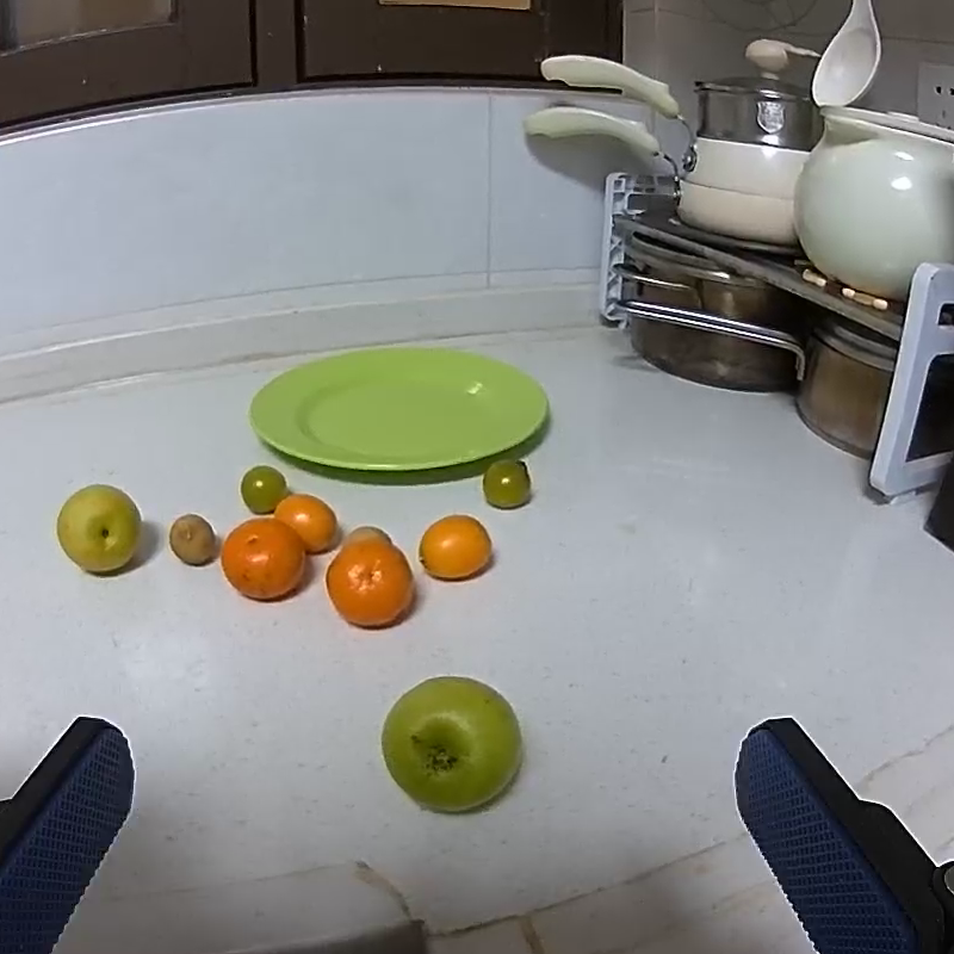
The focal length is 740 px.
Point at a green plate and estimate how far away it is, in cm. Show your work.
Position in the image: (398, 412)
Edges: (248, 414), (551, 414)
Size in pixels = 551 - 248 = 303 px
Real size ~ 22.1 cm
Depth = focal length * real size / size in pixels = 740 * 22.1 / 303 = 54.0 cm
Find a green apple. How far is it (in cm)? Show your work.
Position in the image: (450, 743)
Edges: (402, 694), (503, 794)
Size in pixels = sqrt((503 - 402)**2 + (794 - 694)**2) = 142 px
Real size ~ 5.1 cm
Depth = focal length * real size / size in pixels = 740 * 5.1 / 142 = 26.6 cm
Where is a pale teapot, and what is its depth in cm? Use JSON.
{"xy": [883, 208], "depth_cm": 39.0}
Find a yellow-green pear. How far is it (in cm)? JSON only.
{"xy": [98, 526], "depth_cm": 37.1}
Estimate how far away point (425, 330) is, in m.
0.725
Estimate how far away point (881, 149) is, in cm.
37.9
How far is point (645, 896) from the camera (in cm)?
22.4
